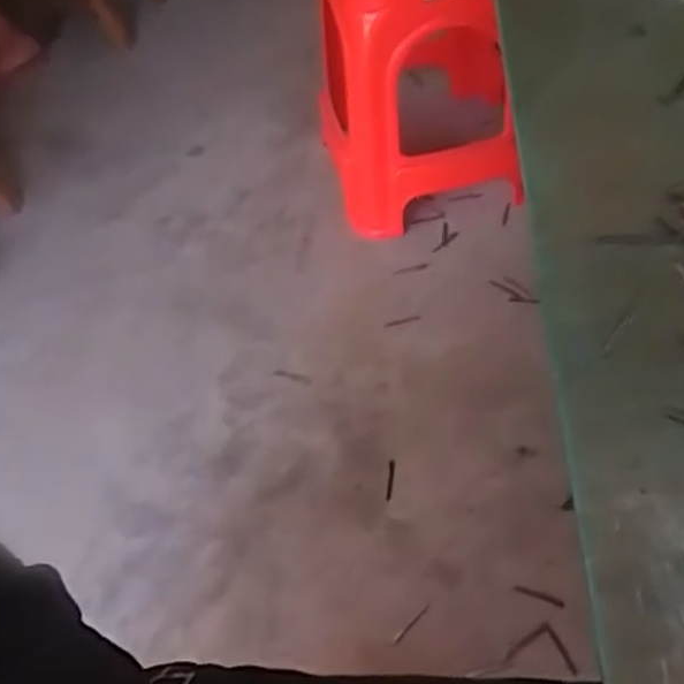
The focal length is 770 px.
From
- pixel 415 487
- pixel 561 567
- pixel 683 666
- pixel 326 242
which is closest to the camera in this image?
pixel 683 666

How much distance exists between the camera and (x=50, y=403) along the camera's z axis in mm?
1310

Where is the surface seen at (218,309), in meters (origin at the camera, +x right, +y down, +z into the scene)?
(-0.218, -0.059, 1.385)

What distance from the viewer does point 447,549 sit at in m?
1.082

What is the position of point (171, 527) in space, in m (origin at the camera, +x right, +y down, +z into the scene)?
(-0.251, 0.274, 1.167)

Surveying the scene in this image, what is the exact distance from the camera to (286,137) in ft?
5.813

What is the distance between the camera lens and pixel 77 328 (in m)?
1.368

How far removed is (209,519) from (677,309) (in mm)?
814

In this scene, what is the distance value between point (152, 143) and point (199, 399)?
2.341ft

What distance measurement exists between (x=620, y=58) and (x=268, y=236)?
0.896 m

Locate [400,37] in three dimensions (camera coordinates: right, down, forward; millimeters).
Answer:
(90, -471, 1180)

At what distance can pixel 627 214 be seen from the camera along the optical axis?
23.89 inches

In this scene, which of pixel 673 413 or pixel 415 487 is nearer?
pixel 673 413

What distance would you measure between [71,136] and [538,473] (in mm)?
1340

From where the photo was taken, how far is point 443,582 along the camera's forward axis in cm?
106.1

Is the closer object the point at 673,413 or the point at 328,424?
the point at 673,413

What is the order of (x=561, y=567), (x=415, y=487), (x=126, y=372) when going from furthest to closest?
(x=126, y=372)
(x=415, y=487)
(x=561, y=567)

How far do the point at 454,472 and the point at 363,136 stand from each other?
2.296 ft

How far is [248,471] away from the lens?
1210 mm

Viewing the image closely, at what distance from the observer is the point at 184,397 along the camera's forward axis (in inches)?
51.02

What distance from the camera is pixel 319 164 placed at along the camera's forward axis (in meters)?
1.626

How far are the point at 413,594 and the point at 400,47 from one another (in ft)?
2.696
